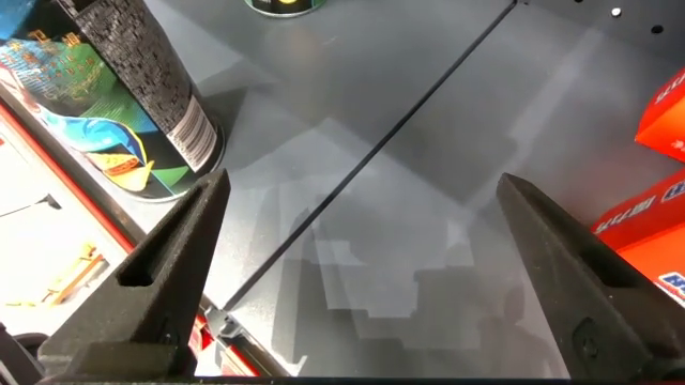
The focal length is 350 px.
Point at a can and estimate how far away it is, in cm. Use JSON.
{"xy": [93, 74], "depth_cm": 12.6}
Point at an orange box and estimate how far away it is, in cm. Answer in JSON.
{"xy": [640, 228], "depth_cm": 14.0}
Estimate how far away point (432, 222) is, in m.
0.196
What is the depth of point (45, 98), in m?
0.126
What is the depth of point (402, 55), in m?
0.254
